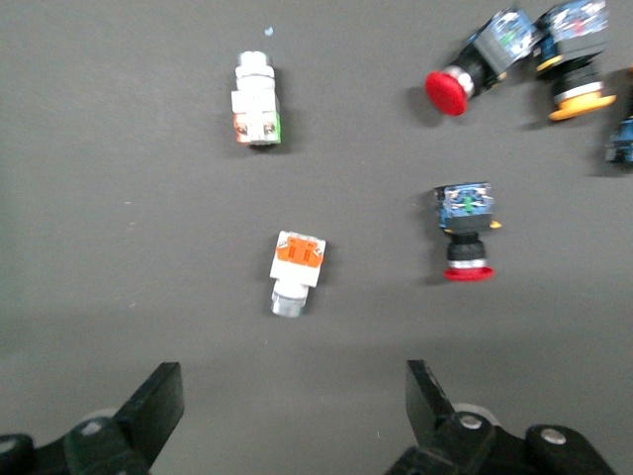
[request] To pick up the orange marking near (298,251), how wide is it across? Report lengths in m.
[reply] 0.019 meters
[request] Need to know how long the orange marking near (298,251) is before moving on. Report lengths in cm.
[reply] 3.4 centimeters
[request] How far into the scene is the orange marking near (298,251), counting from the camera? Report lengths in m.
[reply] 0.290 meters
